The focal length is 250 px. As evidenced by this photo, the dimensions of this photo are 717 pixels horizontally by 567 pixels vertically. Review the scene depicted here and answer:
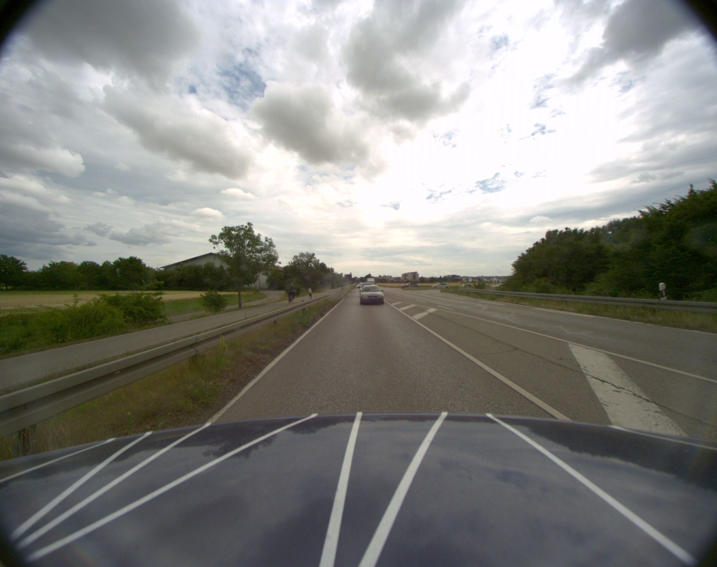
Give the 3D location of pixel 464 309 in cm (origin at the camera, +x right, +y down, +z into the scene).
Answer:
(607, 133, 1458)

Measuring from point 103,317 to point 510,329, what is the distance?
14910 mm

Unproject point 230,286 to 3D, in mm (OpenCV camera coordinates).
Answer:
(-27678, 138, 54019)

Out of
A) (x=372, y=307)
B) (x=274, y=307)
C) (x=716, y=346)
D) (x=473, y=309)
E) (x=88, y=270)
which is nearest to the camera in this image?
(x=716, y=346)

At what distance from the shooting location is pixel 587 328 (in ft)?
27.1

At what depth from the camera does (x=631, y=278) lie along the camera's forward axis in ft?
48.4

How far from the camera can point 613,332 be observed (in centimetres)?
740

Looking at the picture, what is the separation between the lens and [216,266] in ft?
184

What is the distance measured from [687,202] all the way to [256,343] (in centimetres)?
2210

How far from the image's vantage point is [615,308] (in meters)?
10.0

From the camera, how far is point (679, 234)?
528 inches

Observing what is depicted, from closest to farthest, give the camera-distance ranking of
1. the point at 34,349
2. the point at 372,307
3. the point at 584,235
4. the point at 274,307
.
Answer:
the point at 34,349, the point at 372,307, the point at 274,307, the point at 584,235

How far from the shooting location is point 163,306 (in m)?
12.2

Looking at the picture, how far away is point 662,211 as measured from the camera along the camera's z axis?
14840 mm

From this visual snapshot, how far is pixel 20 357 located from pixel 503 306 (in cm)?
2003

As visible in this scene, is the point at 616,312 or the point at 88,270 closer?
the point at 616,312

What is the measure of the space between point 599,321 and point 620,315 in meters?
0.66

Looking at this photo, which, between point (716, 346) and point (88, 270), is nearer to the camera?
point (716, 346)

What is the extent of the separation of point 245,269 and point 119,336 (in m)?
10.1

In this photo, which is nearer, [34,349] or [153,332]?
[34,349]

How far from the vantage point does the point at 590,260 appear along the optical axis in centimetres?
2499

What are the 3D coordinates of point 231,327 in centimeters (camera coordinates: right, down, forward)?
(-540, 174, 1059)

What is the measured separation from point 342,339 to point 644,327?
9.65 m
